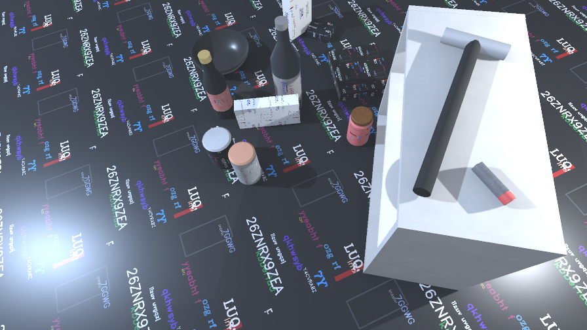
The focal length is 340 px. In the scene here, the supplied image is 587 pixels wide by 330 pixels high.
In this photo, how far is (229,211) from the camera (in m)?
0.870

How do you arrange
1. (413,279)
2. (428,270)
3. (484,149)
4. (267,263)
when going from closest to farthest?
(484,149)
(428,270)
(413,279)
(267,263)

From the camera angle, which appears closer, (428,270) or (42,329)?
(428,270)

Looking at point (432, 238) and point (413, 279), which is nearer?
point (432, 238)

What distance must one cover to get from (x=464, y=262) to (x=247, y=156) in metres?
0.496

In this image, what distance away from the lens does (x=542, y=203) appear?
0.467 m

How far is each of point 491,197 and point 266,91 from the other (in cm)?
73.1

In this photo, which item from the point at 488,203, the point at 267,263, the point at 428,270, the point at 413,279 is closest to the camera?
the point at 488,203

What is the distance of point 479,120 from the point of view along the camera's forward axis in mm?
534

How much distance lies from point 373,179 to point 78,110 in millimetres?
921

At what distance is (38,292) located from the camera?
80.0 cm

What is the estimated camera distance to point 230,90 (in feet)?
3.462

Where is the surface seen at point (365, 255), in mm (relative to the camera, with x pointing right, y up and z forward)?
(170, -211, 788)

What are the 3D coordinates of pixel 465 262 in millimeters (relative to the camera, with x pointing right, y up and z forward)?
(283, -161, 552)

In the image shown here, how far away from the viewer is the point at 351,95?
0.995 m

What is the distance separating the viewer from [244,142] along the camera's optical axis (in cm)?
82.0

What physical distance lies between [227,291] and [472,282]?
52.5cm

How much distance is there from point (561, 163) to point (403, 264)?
1.922ft

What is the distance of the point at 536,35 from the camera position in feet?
3.589

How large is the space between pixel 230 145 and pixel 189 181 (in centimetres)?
17.2

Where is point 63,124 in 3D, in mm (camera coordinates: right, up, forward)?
(-704, 123, 1027)

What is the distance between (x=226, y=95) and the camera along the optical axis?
92.4 centimetres

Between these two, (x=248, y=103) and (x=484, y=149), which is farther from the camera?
(x=248, y=103)
